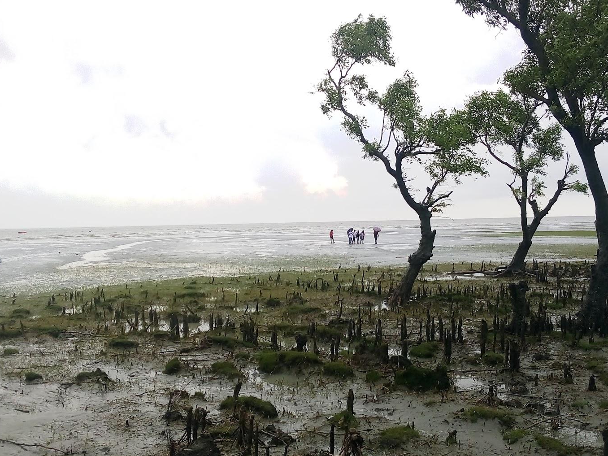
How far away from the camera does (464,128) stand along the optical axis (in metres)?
16.9

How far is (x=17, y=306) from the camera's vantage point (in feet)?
57.8

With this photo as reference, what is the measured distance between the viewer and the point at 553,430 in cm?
618

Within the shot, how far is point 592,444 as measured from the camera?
227 inches

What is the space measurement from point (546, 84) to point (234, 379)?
11371mm

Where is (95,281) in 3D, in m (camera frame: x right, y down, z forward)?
(-11.94, 3.11, 25.42)

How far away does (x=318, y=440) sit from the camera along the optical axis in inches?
245

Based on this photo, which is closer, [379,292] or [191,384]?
[191,384]

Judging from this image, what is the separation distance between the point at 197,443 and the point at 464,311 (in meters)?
11.7

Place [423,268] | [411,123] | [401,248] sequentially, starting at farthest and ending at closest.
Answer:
[401,248] → [423,268] → [411,123]

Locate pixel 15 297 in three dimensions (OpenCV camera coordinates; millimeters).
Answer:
(-12241, 2987, 18861)

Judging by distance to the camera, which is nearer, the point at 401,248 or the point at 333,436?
the point at 333,436

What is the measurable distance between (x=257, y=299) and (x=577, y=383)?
1121cm

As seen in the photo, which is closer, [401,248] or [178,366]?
[178,366]

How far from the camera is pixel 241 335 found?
12.1 meters

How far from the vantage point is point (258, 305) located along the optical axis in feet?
54.1

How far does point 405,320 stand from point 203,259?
3169 cm

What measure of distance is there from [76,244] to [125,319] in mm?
66537

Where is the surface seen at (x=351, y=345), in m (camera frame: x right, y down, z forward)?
(1.23, 3.03, 11.12)

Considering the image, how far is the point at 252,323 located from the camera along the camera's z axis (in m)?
12.4

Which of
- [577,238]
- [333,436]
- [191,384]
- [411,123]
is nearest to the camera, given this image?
[333,436]

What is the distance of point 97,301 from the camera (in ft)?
56.1

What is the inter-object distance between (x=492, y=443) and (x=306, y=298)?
12.0 m
